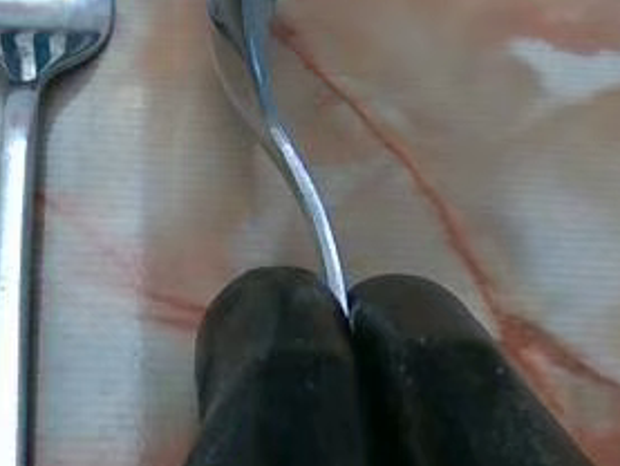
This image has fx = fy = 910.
(1) Point to a steel fork.
Solution: 7,343
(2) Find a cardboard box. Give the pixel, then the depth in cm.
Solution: Can't see any cardboard box.
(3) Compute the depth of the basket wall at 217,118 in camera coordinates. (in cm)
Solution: Basket wall not found.
